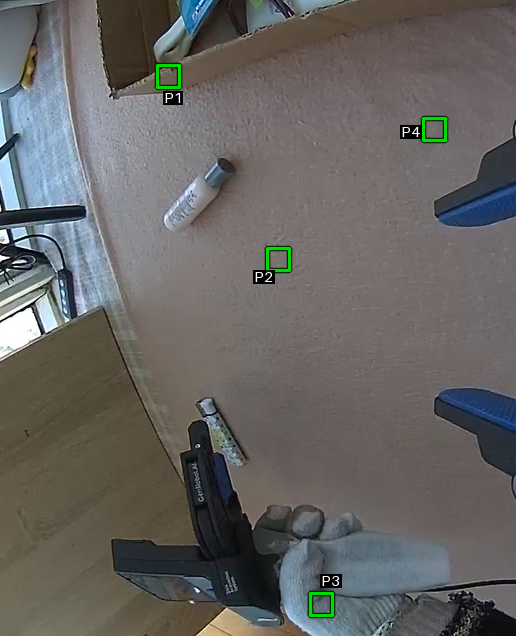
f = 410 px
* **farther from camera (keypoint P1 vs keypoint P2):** Keypoint P2.
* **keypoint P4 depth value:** 7.7 in.
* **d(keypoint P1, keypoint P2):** 5.8 in.
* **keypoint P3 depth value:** 8.7 in.
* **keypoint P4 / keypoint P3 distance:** 11.8 in.
